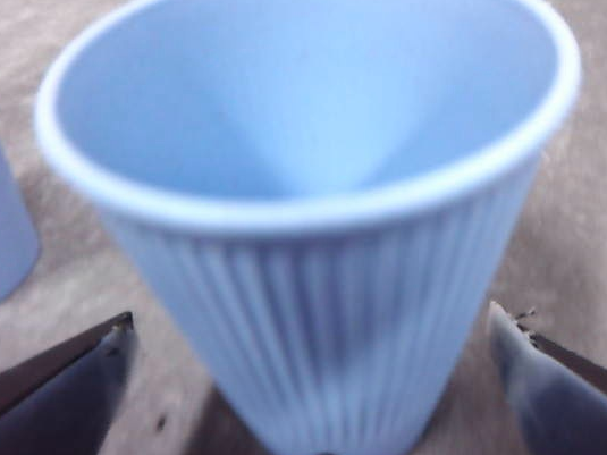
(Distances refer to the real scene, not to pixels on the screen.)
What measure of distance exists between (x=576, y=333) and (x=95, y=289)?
0.549 feet

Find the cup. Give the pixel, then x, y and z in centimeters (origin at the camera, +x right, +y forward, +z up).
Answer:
[310, 186], at (0.2, 14.3, 1.1)

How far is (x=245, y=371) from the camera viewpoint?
0.301ft

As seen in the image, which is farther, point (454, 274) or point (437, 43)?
point (437, 43)

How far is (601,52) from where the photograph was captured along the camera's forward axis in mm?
282

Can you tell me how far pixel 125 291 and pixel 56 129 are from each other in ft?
0.426

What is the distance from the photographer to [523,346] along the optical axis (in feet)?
0.375

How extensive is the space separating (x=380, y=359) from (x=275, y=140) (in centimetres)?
6.9

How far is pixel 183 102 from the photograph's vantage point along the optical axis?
11.2cm

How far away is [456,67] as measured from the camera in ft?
0.342

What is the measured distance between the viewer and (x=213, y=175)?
0.406 feet

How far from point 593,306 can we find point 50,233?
0.209 m

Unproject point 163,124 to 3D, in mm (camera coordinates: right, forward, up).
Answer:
(-29, 107, 21)

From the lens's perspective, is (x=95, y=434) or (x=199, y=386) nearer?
(x=95, y=434)

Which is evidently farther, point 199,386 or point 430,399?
point 199,386

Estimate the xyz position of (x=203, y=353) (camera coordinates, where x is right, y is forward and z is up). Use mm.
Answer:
(-19, 97, -24)

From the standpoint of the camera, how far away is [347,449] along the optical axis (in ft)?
0.382

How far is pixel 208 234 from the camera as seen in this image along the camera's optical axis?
0.203 ft
